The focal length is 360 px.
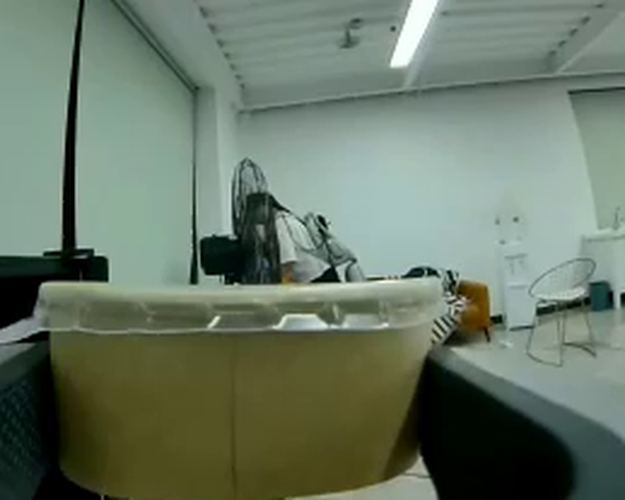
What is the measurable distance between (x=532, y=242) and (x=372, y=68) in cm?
245.0

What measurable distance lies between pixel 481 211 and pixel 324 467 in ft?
13.310

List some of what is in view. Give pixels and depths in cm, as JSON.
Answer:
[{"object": "container", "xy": [240, 385], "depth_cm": 7.2}]

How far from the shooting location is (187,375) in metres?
0.069

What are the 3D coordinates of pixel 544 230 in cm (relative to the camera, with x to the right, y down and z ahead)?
(242.4, -12.3, 367.1)

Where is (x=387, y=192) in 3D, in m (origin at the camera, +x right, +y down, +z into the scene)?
(0.782, -0.582, 3.795)

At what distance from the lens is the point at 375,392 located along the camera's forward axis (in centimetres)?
8.2

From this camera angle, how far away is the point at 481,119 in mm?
3730

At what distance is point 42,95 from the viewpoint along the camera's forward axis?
111.1 cm

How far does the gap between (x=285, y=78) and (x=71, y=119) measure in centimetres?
278.9

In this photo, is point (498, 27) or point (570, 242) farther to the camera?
point (570, 242)

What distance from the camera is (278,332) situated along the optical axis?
0.073 m

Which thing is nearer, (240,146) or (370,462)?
(370,462)

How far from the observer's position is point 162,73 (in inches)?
91.60

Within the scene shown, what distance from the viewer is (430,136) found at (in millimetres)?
3768

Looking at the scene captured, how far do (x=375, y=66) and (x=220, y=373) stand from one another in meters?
4.040

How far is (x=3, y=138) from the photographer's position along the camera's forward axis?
0.938 m

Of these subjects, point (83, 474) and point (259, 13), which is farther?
point (259, 13)
